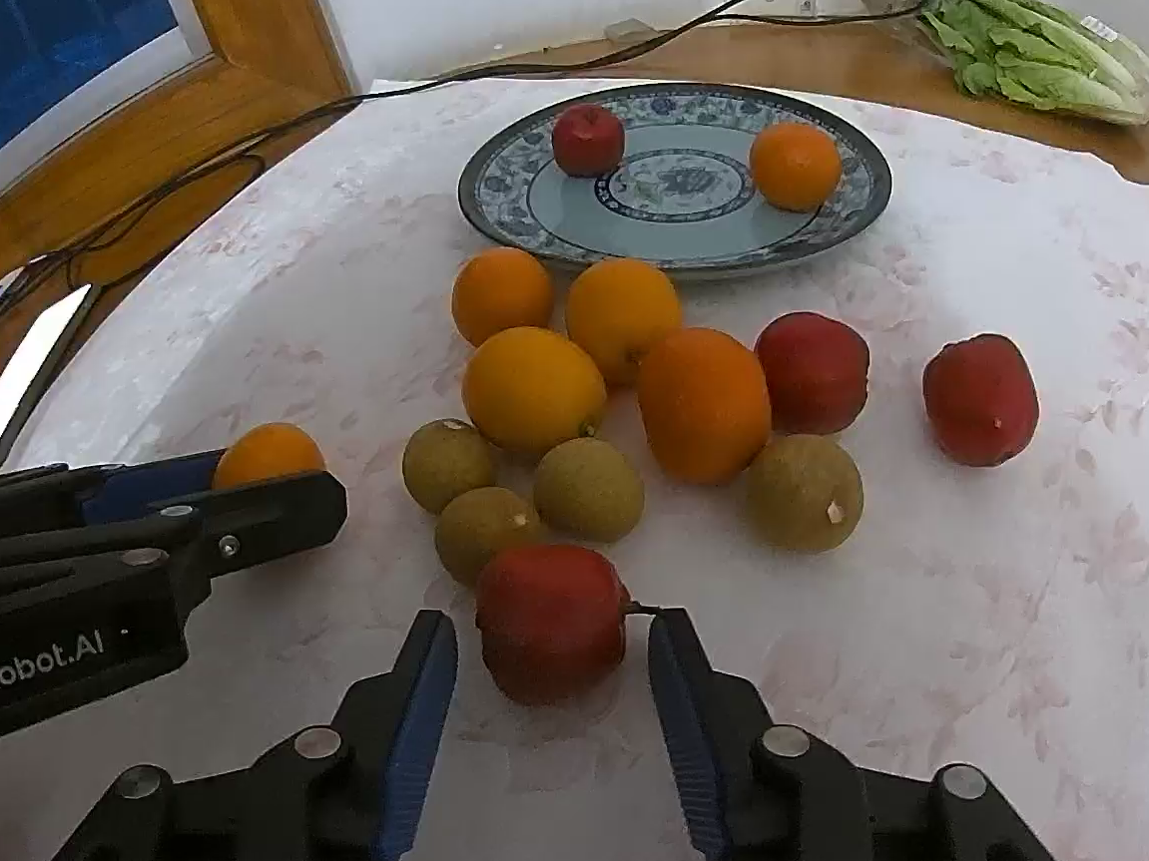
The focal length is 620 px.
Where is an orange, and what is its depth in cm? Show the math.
Position in the image: (701, 386)
Endpoints: (689, 328), (719, 483)
Span in pixels = √((719 − 689)² + (483 − 328)²) = 158 px
Physical span ≈ 3.6 cm
Distance = focal length × physical span ÷ span in pixels = 620 × 3.6 ÷ 158 = 14.1 cm
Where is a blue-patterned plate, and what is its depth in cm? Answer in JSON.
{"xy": [679, 206], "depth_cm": 22.1}
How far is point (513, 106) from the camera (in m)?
0.342
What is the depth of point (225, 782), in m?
0.069
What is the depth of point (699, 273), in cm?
18.0
